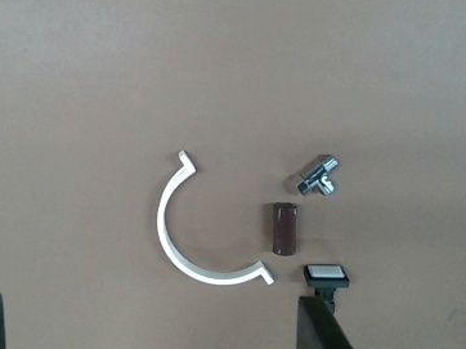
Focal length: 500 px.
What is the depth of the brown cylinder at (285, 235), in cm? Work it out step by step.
Physical size ≈ 6.5 cm
Edge pixels: (285, 202), (285, 255)
Size in pixels = 255 − 202 = 53 px
Distance from the camera = focal length × physical size / size in pixels = 500 × 6.5 / 53 = 61.3 cm
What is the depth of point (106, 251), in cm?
65.3
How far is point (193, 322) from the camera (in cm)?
66.1
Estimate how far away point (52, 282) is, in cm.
66.2
